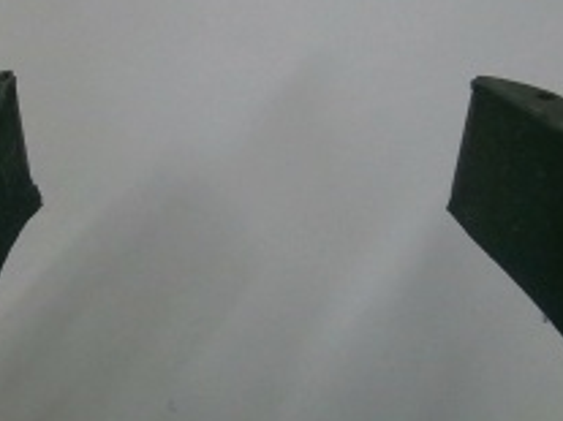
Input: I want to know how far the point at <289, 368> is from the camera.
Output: about 13.3 cm
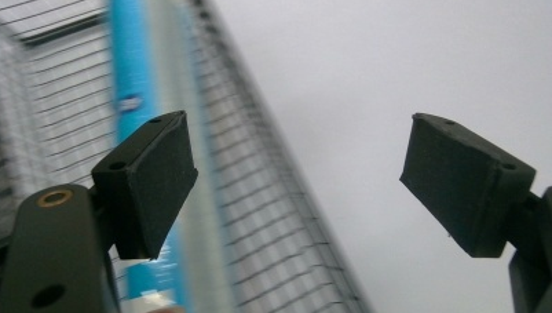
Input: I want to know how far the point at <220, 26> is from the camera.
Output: about 26.3 cm
